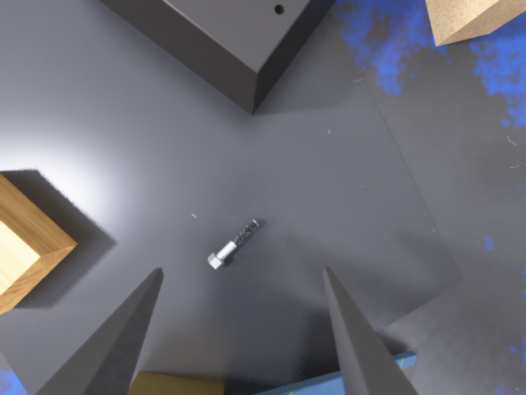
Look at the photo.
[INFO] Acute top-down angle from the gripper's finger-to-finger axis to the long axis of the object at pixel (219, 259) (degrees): 44
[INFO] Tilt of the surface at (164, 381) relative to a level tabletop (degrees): 90
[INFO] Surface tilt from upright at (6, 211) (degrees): 0
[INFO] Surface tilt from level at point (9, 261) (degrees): 0
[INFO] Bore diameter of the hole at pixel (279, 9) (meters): 0.004
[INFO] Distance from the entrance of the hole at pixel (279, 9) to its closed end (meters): 0.003
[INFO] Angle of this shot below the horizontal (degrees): 85
